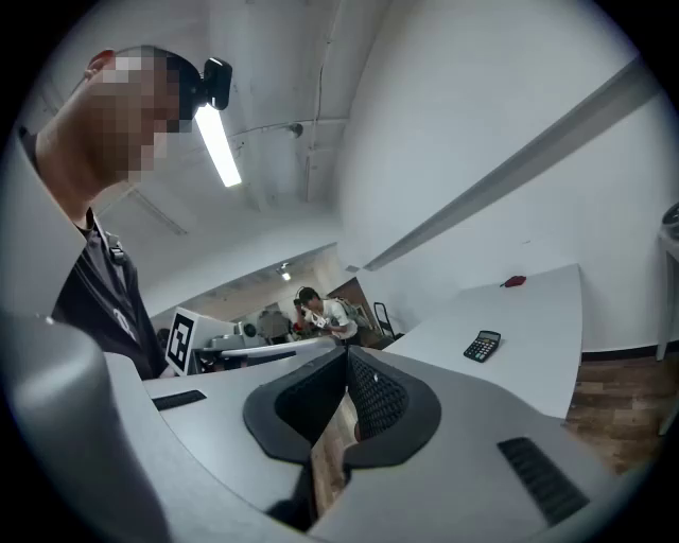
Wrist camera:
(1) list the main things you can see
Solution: A black gripper, a calculator, a small red item, a white table, a black-and-white marker and two people.
(2) What depth would a depth sensor at the camera report for the calculator at [483, 347]? I need it in metres. Use a full sentence.
Solution: The estimated depth of the calculator at [483, 347] from the camera is 0.49 meters.
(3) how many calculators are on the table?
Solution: There's one calculator on the table.
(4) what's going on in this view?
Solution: A fisheye view past a gripper's black jaws shows a white table with a couple of small items on it, a person with a blurred face close by on the left, and someone else in the background of a white-walled room.
(5) Would you say pixel [418, 261] lies more than 0.61 meters from where the camera is?
Solution: yes
